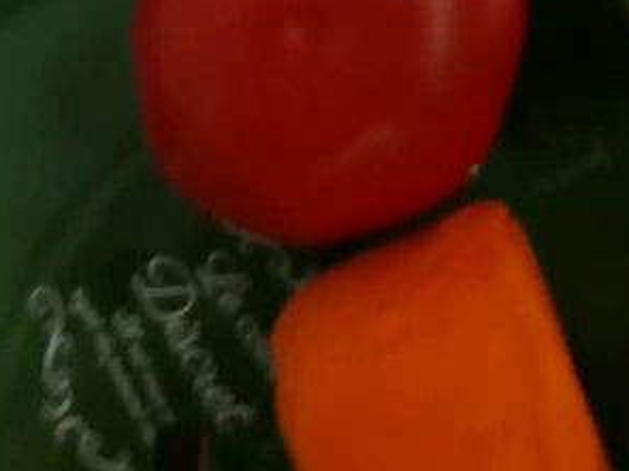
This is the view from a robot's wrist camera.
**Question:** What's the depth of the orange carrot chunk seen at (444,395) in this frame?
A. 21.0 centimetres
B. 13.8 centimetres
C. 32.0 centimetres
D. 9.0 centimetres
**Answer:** A. 21.0 centimetres

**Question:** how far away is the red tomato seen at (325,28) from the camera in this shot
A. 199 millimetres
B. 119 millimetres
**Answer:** A. 199 millimetres

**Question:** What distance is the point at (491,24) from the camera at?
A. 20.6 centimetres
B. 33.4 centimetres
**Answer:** A. 20.6 centimetres

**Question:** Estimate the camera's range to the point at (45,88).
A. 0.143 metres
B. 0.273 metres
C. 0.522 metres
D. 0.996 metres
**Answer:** B. 0.273 metres

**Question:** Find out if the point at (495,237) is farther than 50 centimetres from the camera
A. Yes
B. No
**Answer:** B. No

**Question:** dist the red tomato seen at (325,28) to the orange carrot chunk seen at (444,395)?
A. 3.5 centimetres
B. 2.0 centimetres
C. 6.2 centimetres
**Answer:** C. 6.2 centimetres

